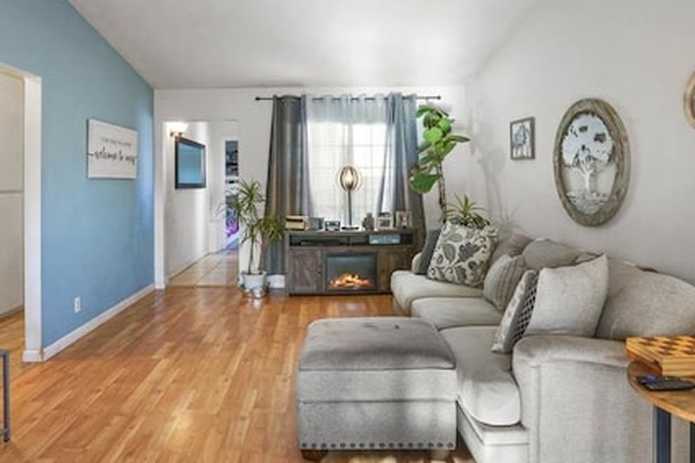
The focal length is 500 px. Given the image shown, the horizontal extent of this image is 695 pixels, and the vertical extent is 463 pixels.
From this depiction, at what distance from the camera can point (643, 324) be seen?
213 cm

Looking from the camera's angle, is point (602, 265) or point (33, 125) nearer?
point (602, 265)

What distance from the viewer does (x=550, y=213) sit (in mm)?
3810

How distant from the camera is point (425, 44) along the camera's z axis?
4.55m

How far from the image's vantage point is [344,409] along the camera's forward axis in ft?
7.47

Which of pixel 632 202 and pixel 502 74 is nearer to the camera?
pixel 632 202

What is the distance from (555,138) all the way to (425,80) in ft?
7.19

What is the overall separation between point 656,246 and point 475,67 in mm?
3037

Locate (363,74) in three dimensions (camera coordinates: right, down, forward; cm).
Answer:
(17, -170, 524)

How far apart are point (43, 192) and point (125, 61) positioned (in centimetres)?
193

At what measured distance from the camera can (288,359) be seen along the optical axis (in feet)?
11.7

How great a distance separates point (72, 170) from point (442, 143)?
11.1 ft

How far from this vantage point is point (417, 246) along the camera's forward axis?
5462 mm

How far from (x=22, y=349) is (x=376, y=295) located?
3.23m

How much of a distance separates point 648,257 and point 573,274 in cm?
82

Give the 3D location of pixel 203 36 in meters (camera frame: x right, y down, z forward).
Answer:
(-1.30, -1.75, 4.32)

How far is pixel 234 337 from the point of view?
401 centimetres

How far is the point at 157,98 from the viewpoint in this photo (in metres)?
5.65

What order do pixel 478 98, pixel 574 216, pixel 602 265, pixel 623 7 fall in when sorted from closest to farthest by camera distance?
1. pixel 602 265
2. pixel 623 7
3. pixel 574 216
4. pixel 478 98

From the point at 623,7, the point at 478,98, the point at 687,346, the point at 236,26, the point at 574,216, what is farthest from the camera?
the point at 478,98

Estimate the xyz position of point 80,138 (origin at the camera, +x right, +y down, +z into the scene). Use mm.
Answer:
(-2168, -764, 3965)

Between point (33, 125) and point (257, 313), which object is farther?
point (257, 313)

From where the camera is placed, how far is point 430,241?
4.33 m
